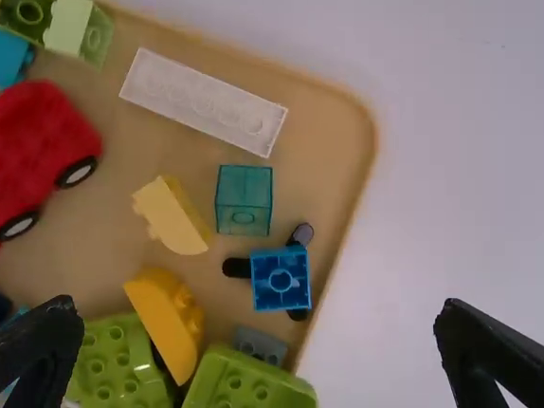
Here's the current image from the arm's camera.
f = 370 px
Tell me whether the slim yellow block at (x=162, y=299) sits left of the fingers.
Yes.
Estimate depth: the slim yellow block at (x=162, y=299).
0.21 metres.
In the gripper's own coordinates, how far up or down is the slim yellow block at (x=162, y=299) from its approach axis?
0.08 metres down.
